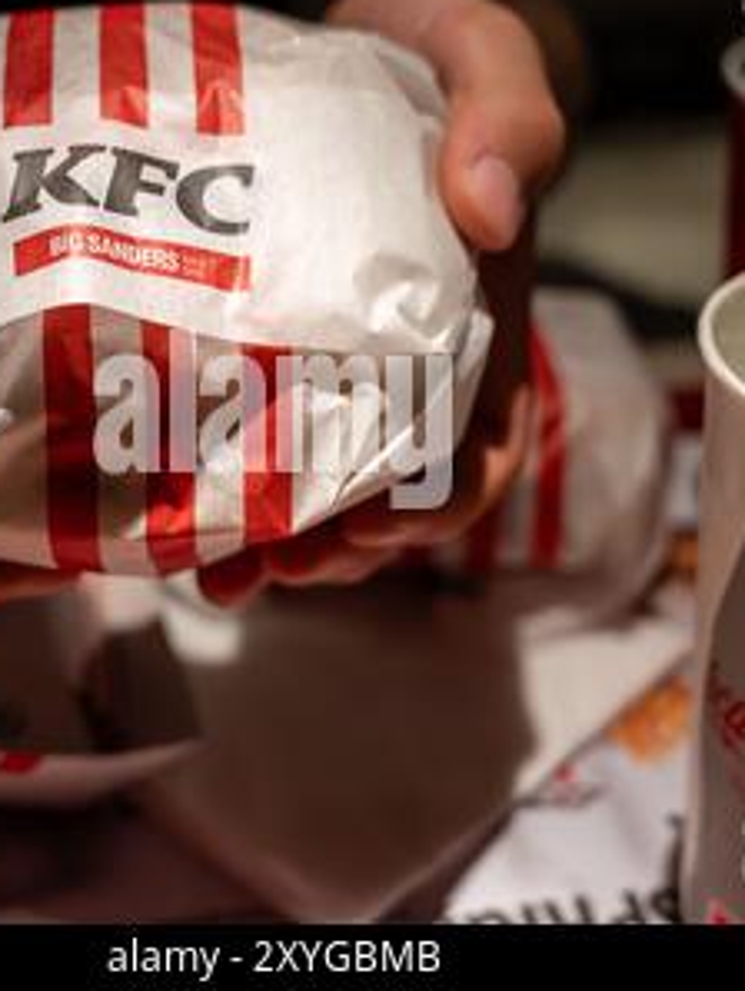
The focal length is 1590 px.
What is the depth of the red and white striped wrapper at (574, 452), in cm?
75.9
